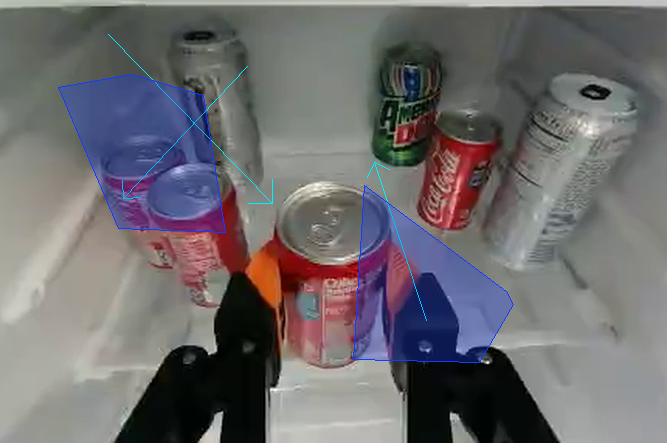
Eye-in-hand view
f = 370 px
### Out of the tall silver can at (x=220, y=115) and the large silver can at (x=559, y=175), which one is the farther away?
tall silver can

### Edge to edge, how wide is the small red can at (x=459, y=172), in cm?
5.7

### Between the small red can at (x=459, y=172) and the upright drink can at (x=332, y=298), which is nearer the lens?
upright drink can

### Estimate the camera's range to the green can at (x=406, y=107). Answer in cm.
38.8

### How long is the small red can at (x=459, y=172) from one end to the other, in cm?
11.9

